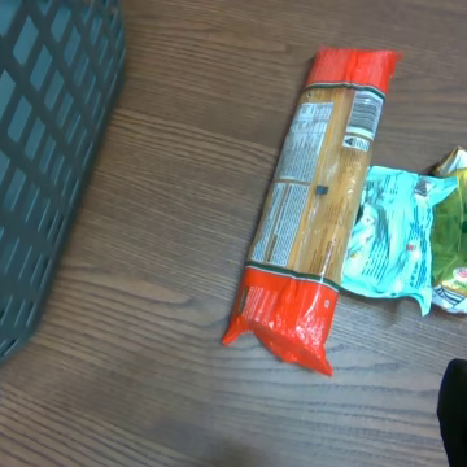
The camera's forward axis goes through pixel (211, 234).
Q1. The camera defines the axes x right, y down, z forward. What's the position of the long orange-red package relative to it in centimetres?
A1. [6.0, 4.6, 32.5]

